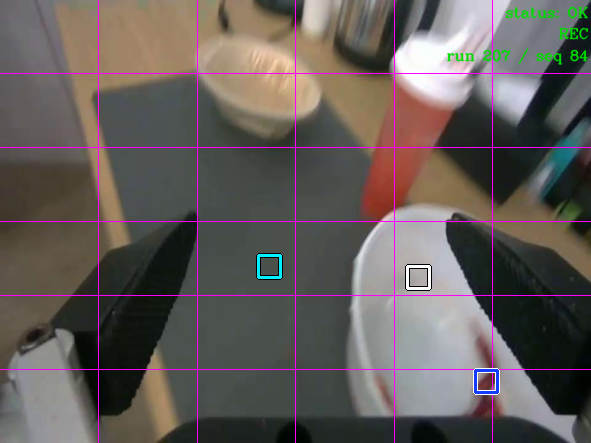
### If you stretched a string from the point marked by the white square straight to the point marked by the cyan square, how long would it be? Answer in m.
0.19 m

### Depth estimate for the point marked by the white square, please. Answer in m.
0.39 m

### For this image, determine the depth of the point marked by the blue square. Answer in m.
0.34 m

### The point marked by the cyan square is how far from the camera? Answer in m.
0.38 m

